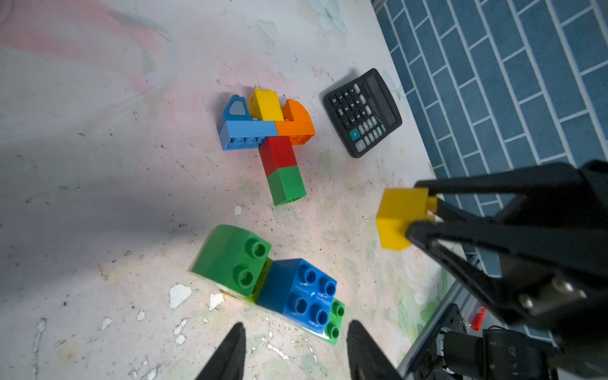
If a torch held at the camera lights two identical objects, which ends up lit more weakly, the calculator or the lime brick @ (286, 182)?
The calculator.
For someone facing the camera, would it be right to tell them the yellow brick @ (264, 106) is on their right compared to the calculator?
Yes.
If the yellow brick @ (264, 106) were spun around to face directly away from the calculator, which side of the picture would it be facing, left or right?
Left.
At the same distance, could all of the calculator be captured in a frame sized to just contain the lime brick @ (286, 182)?
No.
A snug case is made for the calculator and another for the lime brick @ (286, 182). Which case should the gripper reach for to store the calculator, the smaller box or the bigger box?
The bigger box.
